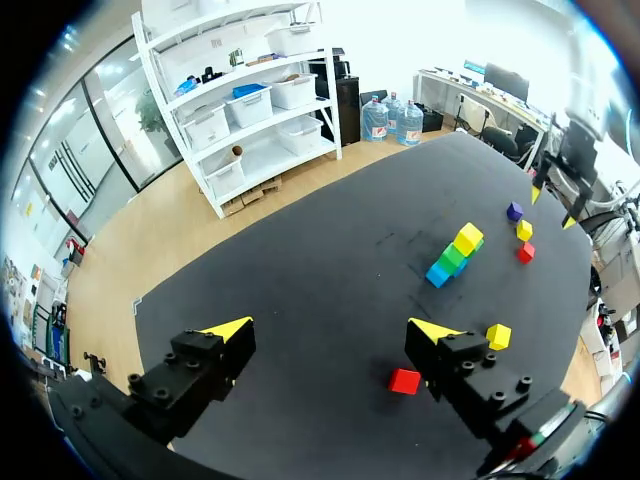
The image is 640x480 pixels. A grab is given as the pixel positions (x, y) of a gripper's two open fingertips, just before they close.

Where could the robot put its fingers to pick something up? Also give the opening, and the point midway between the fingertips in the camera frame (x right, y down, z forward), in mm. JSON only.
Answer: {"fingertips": [[448, 236], [473, 261]], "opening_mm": 53, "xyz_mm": [191, 6, 263]}

